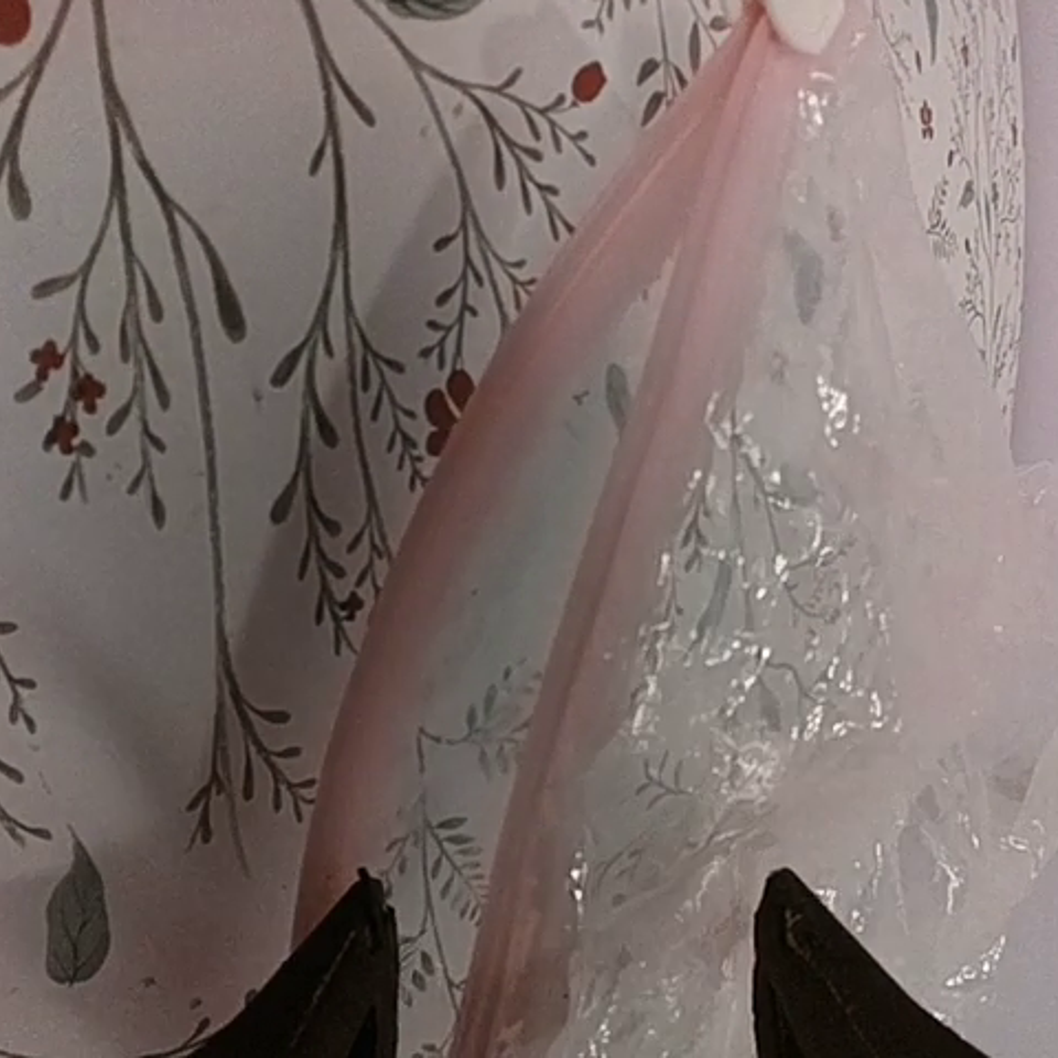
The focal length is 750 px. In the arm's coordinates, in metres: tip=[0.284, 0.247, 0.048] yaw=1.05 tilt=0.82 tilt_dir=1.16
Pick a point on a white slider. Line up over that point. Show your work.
White slider: at (807, 34)
Spot straight below the gripper: (395, 782)
Gap right in the image ≈ 0.136 m
Gap up in the image ≈ 0.143 m
Image right, in the arm's axes = (cos(yaw), sin(yaw)) = (cos(1.05), sin(1.05)) = (0.498, 0.867)
Image up, in the arm's axes = (-sin(yaw), cos(yaw)) = (-0.867, 0.498)
Move = gap right × image right + gap up × image up = 0.136 × (0.498, 0.867) + 0.143 × (-0.867, 0.498) = (-0.056, 0.189) m
Goal = tip + move = (0.284, 0.247) + (-0.056, 0.189) = (0.228, 0.436) m
Distance to move = √((-0.056)² + 0.189²) = 0.197 m
Lined up before the move (within 0.02 m)? 0.197 ≥ 0.02, so no
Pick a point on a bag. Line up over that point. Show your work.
Bag: at (739, 616)
Spot straight below the gripper: (395, 782)
Gap right in the image ≈ 0.103 m
Gap up in the image ≈ -0.009 m, after correcting for the viewing angle (in raw pixels, the point is above the landing spot)
Image right, in the arm's axes = (cos(yaw), sin(yaw)) = (cos(1.05), sin(1.05)) = (0.498, 0.867)
Image up, in the arm's axes = (-sin(yaw), cos(yaw)) = (-0.867, 0.498)
Move = gap right × image right + gap up × image up = 0.103 × (0.498, 0.867) + (-0.009) × (-0.867, 0.498) = (0.059, 0.085) m
Goal = tip + move = (0.284, 0.247) + (0.059, 0.085) = (0.343, 0.332) m
Distance to move = √(0.059² + 0.085²) = 0.103 m
Lined up before the move (within 0.02 m)? 0.103 ≥ 0.02, so no
